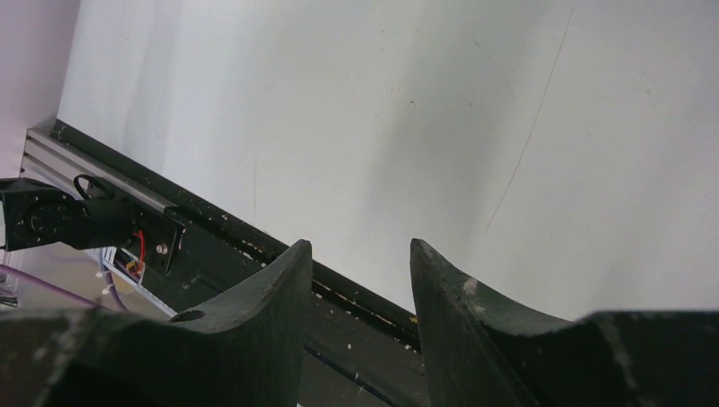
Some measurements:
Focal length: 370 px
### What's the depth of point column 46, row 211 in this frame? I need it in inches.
I'd say 14.9 inches.

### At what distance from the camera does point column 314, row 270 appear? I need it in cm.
Maybe 38.4 centimetres.

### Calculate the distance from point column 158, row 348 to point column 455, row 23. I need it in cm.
Somewhere around 34.2 centimetres.

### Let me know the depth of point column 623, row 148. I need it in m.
Close to 0.266 metres.

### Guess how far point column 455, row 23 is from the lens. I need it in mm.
Close to 317 millimetres.

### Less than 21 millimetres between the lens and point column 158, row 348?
No

